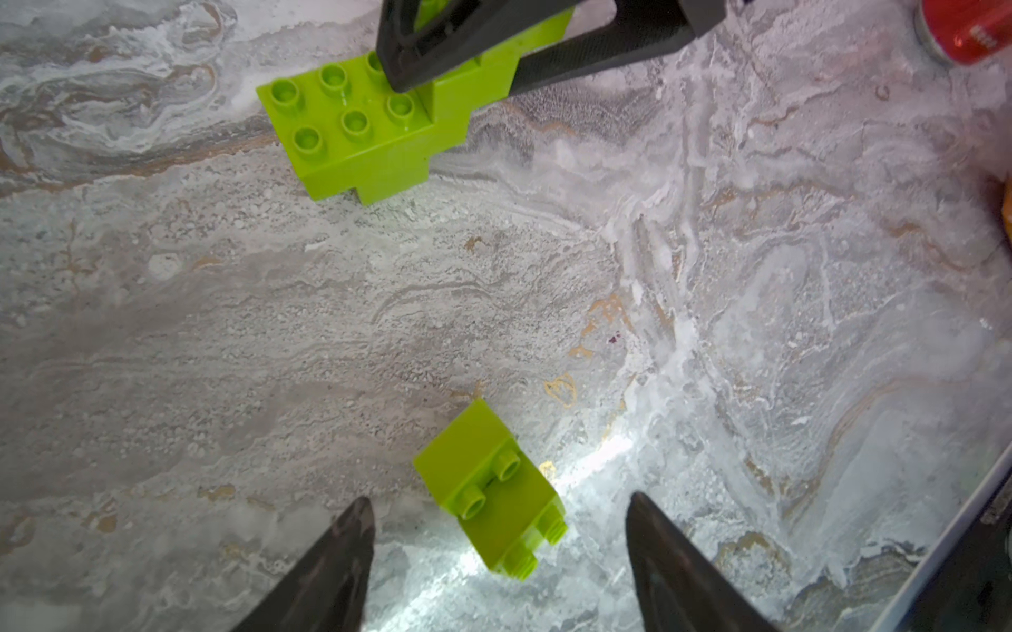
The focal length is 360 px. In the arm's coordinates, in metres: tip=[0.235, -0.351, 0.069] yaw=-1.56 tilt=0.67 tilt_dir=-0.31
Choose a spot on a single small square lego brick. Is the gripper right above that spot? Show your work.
Single small square lego brick: pixel (491, 493)
Spot straight below the gripper: (484, 481)
Offset right in the image ≈ 0.003 m
Offset up in the image ≈ -0.005 m
Image right, in the arm's axes = (cos(yaw), sin(yaw)) = (cos(-1.56), sin(-1.56)) = (0.011, -1.000)
Image up, in the arm's axes = (-sin(yaw), cos(yaw)) = (1.000, 0.011)
Move = offset right * image right + offset up * image up = 0.003 * (0.011, -1.000) + (-0.005) * (1.000, 0.011) = (-0.005, -0.003) m
Goal = tip + move = (0.235, -0.351) + (-0.005, -0.003) = (0.230, -0.354) m
Distance to move = sqrt((-0.005)^2 + (-0.003)^2) = 0.006 m
Lined up (within 0.02 m)? 0.006 < 0.02, so yes
